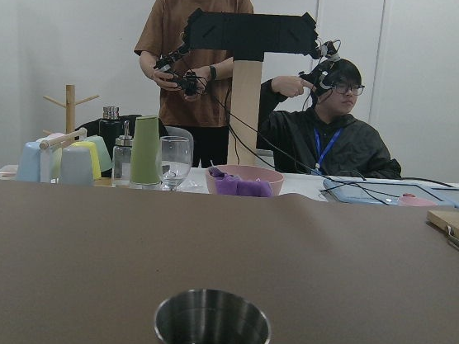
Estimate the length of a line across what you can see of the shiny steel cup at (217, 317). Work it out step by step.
Actual size ≈ 4.6 cm
Edge pixels: (154, 317), (266, 317)
Size in the image = 266 - 154 = 112 px
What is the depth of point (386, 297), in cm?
40.5
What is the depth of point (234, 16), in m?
1.258
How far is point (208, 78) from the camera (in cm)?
166.9
